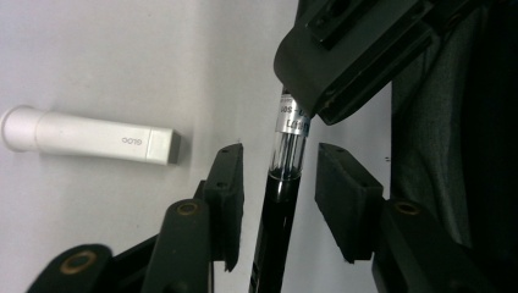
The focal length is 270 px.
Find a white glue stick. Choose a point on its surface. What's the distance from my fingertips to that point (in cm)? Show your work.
Where the fingertips would meet: at (281, 164), depth ≈ 11.4 cm
White glue stick: at (92, 134), depth ≈ 13.8 cm
Ahead = object depth - fingertip depth = 13.8 - 11.4 = 2.4 cm
Right of the fingertips ≈ -9.7 cm
Down from the fingertips ≈ -1.4 cm
Distance = sqrt(ahead^2 + right^2 + down^2) = sqrt(2.4^2 + (-9.7)^2 + (-1.4)^2) = 10.1 cm
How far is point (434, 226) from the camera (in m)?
0.061
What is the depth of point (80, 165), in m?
0.158
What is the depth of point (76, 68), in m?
0.167
